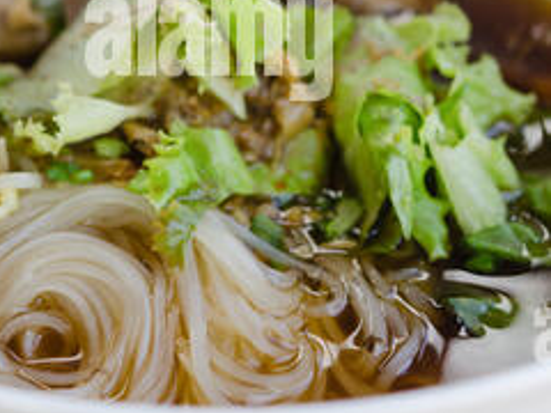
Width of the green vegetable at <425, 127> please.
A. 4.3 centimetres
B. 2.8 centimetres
A.
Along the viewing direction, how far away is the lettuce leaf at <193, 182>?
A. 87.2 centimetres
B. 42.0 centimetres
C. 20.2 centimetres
B.
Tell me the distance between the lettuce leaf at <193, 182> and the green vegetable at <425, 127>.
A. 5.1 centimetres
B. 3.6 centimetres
A.
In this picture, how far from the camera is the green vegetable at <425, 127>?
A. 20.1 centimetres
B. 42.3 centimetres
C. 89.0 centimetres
B.
